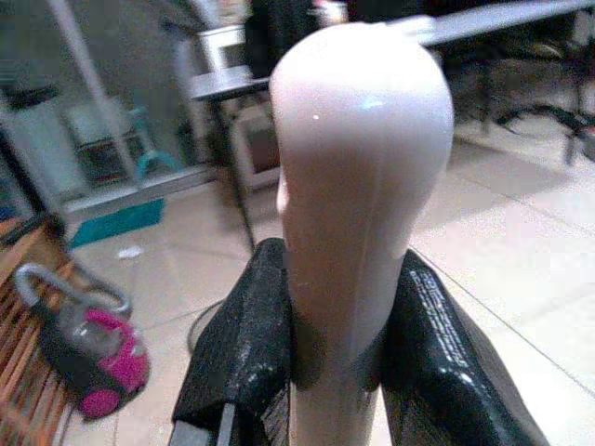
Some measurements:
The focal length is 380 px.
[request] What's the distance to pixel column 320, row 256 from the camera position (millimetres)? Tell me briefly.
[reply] Estimated at 56 millimetres.
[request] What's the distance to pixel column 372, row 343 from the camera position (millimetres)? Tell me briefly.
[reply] Estimated at 66 millimetres.
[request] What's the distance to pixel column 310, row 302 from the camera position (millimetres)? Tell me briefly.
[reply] Estimated at 62 millimetres.
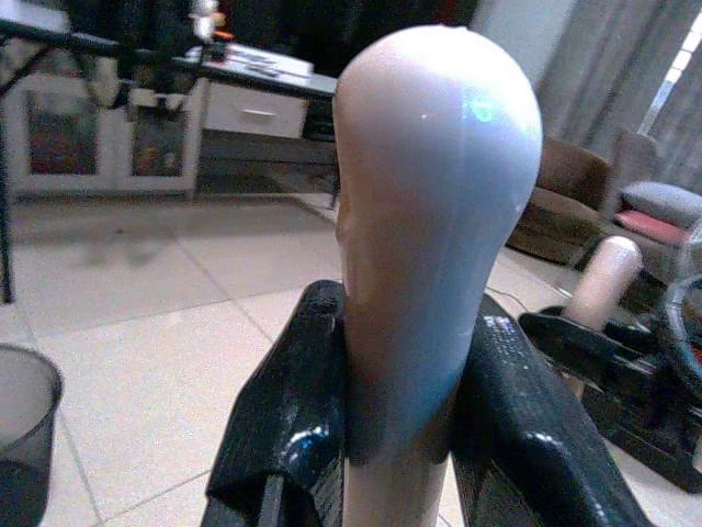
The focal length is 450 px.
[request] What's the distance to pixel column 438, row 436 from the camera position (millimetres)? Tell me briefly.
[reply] Estimated at 72 millimetres.
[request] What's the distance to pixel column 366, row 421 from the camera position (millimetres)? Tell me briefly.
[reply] Estimated at 71 millimetres.
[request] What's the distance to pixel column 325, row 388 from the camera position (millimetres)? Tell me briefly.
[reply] Estimated at 61 millimetres.
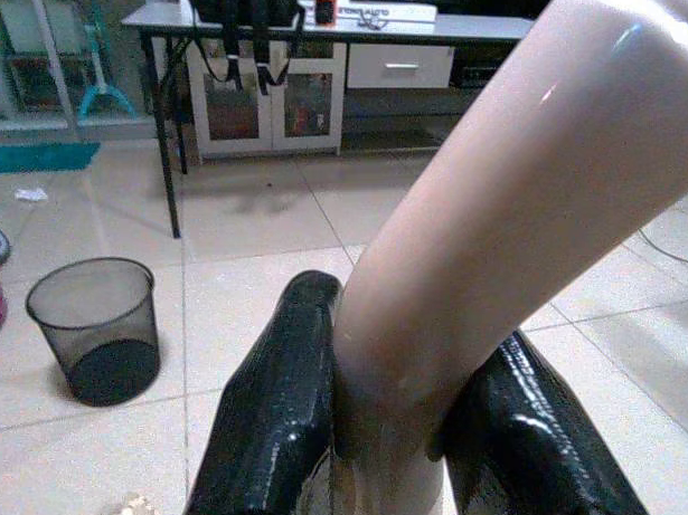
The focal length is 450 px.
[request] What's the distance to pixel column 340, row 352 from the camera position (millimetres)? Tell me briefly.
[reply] Estimated at 65 millimetres.
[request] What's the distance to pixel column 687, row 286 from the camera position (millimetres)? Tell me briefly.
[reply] Estimated at 1401 millimetres.
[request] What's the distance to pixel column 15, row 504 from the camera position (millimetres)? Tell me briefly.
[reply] Estimated at 795 millimetres.
